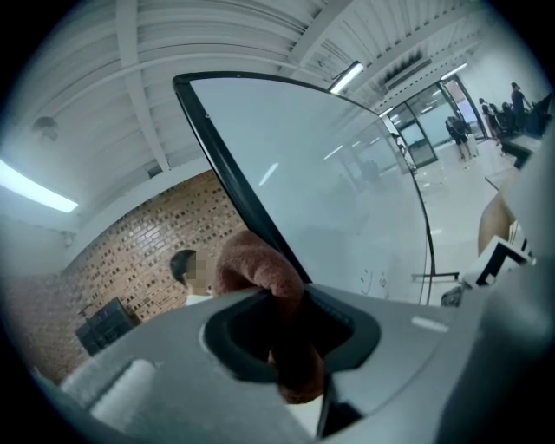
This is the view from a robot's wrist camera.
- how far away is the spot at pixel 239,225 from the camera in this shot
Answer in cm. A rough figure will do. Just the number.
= 156
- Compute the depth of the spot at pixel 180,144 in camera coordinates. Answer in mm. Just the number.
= 1240
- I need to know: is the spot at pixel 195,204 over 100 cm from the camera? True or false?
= True.
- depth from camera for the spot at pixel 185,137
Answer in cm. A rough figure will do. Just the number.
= 120
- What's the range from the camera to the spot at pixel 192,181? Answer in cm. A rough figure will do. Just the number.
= 137
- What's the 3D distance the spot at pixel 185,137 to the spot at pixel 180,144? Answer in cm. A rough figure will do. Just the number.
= 11
